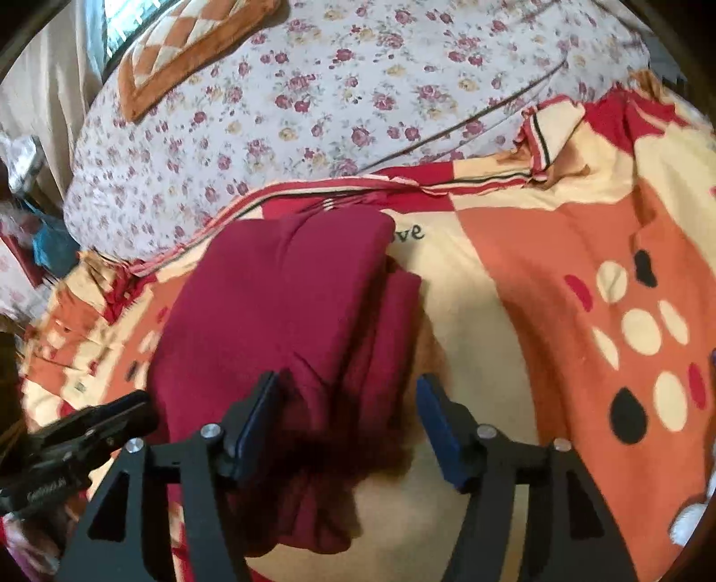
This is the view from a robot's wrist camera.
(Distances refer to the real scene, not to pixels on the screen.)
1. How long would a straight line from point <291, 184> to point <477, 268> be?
10.6 inches
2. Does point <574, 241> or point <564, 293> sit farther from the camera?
point <574, 241>
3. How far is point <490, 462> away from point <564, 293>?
5.7 inches
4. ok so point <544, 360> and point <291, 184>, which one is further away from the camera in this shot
point <291, 184>
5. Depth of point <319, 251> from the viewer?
6.8 inches
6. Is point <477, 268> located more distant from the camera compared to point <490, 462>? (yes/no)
yes
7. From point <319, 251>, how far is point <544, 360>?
6.0 inches
